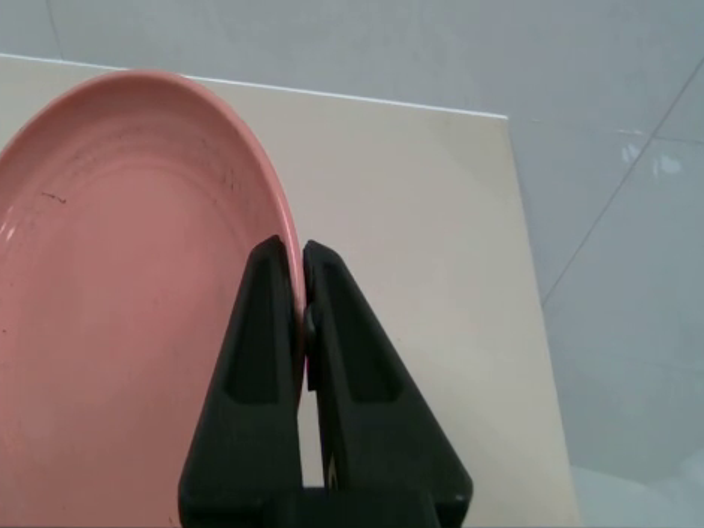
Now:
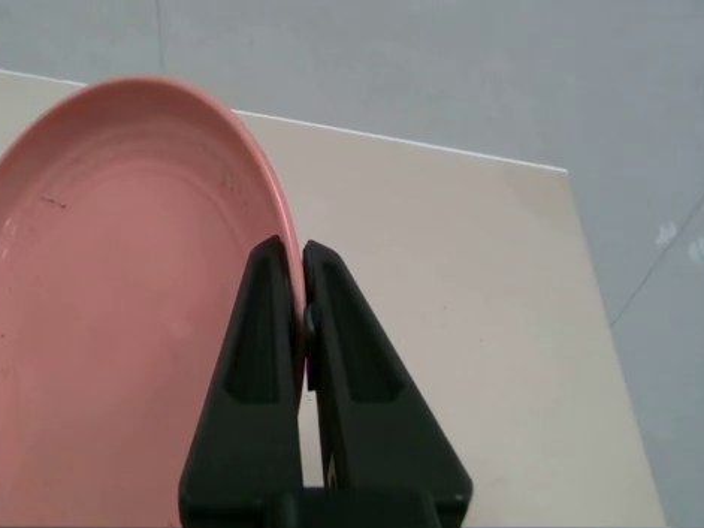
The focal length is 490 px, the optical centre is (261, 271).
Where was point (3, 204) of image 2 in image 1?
moved
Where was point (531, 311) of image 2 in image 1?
[452, 297]
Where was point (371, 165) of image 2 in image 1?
[287, 127]
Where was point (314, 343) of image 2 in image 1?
on the gripper
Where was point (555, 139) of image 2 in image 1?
[489, 82]
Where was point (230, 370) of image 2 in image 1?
on the gripper
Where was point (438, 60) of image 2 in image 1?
out of view
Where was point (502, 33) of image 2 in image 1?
out of view
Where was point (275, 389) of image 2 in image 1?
on the gripper
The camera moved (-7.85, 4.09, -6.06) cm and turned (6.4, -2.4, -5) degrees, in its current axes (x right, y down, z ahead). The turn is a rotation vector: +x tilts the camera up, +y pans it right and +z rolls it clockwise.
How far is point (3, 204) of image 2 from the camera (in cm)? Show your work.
In image 1: it moved, so can't triangulate
Estimated depth ≈ 17.9 cm
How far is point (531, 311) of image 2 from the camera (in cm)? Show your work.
In image 1: (452, 297)
Lens distortion: small
With the camera's turn undone = (452, 297) rotated by (-6.4, 2.4, 5) degrees = (473, 371)
Disparity in y = 371 − 311 = 60 px
Pixels from centre = 371 − 271 = 100 px
Depth = (focal length × move down − pixels from centre × move ahead) / disparity = (490 × 4.09 − 100 × (-6.06)) / 60 = (2004.1 − (-606)) / 60 = 2610.1 / 60 = 43.5 cm
